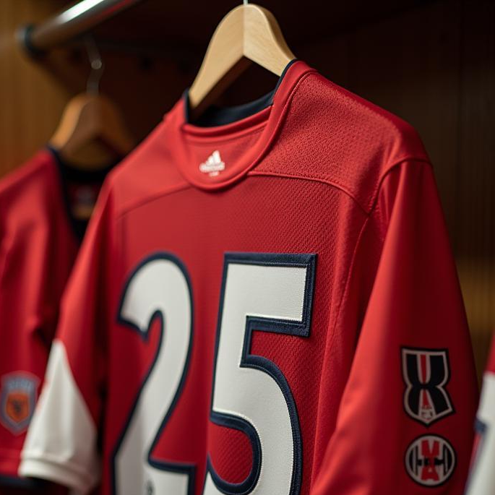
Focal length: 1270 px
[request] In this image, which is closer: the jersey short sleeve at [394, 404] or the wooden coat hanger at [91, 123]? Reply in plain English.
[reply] the jersey short sleeve
